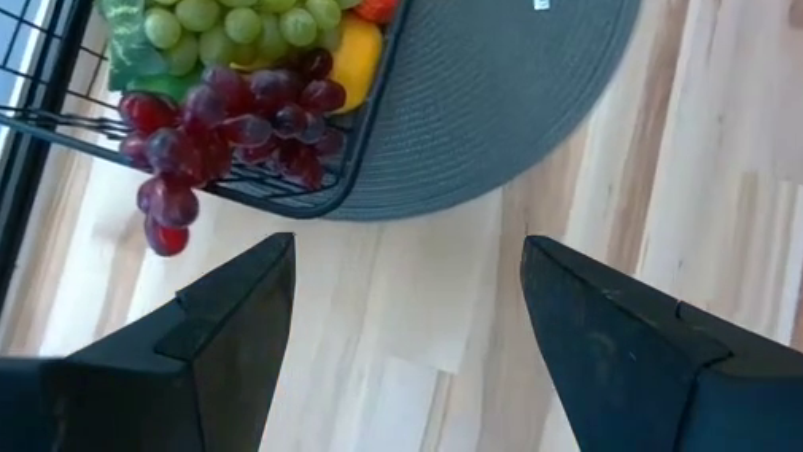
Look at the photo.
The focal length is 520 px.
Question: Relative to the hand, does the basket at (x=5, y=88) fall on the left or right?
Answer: Left.

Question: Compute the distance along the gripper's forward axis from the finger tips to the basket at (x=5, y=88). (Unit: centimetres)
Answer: ~29.0 centimetres.

